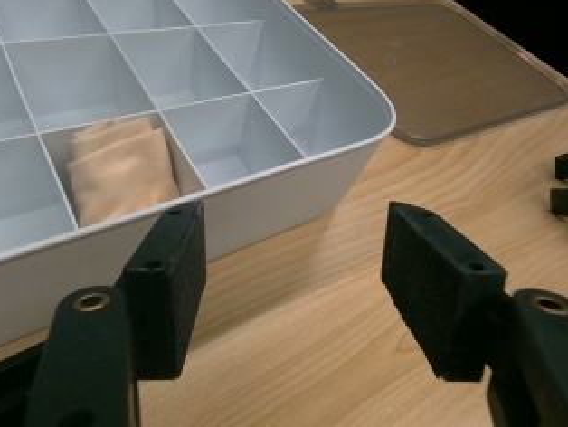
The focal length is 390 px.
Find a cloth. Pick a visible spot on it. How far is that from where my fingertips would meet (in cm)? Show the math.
Where the fingertips would meet: at (292, 236), depth ~ 11.4 cm
Cloth: at (120, 170), depth ~ 19.7 cm
Forward = object depth - fingertip depth = 19.7 - 11.4 = 8.3 cm
Right of the fingertips ~ -7.9 cm
Down from the fingertips ~ -2.7 cm
Straight-line distance = sqrt(forward**2 + right**2 + down**2) = sqrt(8.3**2 + (-7.9)**2 + (-2.7)**2) = 11.8 cm
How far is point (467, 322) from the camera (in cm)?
7.1
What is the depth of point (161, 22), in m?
0.321
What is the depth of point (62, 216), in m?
0.221
